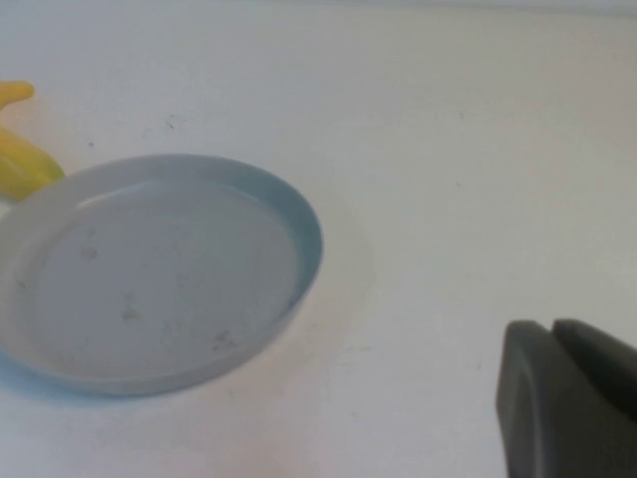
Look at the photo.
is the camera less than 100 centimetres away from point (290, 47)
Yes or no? yes
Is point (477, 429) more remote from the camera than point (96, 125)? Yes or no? no
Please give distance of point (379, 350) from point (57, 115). about 31.9 centimetres
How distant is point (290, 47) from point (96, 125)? about 22.1 centimetres
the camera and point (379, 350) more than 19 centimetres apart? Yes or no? yes
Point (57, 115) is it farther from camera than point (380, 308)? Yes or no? yes
